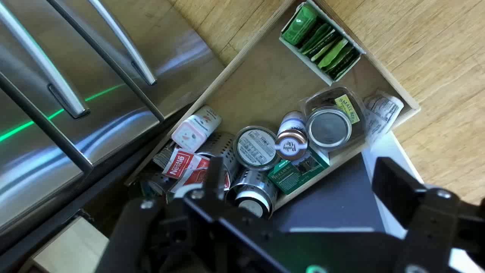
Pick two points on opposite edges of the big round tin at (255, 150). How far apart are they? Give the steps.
Actual size ≈ 11.7 cm
Opposite edges: (251, 125), (259, 171)
Size in pixels = √((259 - 251)² + (171 - 125)²) = 47 px
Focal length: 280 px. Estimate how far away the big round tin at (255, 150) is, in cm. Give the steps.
Distance = focal length · actual size / size in pixels = 280 · 11.7 / 47 = 69.7 cm
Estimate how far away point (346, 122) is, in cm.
53.2
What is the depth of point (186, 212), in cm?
11.0
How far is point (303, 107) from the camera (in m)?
0.609
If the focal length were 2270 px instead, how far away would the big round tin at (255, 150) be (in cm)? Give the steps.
Distance = focal length · actual size / size in pixels = 2270 · 11.7 / 47 = 565.1 cm
